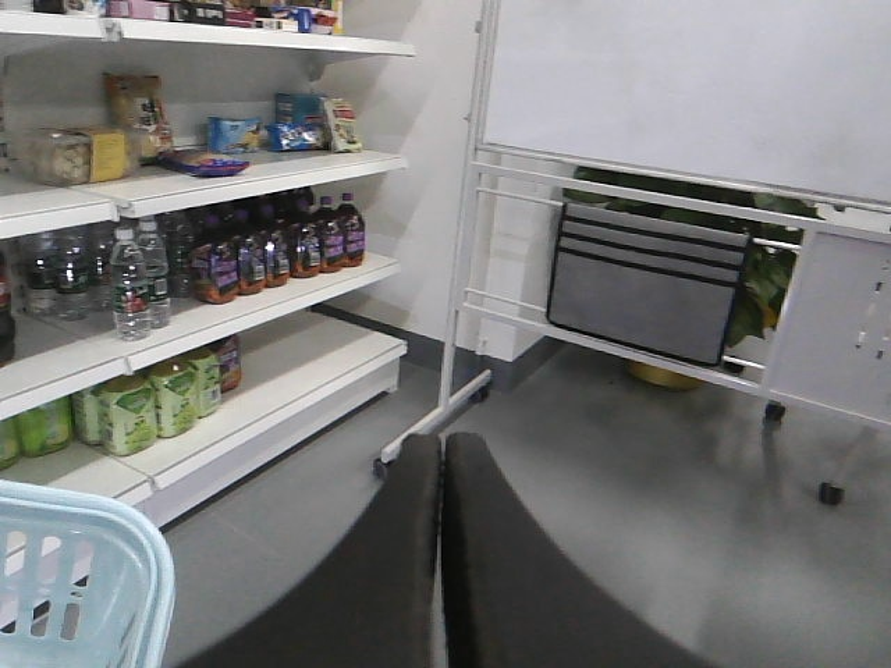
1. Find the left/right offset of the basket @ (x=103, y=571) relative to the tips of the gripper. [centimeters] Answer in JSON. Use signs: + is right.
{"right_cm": -18}
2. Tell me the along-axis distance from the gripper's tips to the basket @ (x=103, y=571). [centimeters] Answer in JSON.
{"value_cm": 19}
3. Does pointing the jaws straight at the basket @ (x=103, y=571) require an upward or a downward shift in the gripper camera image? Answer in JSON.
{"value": "down"}
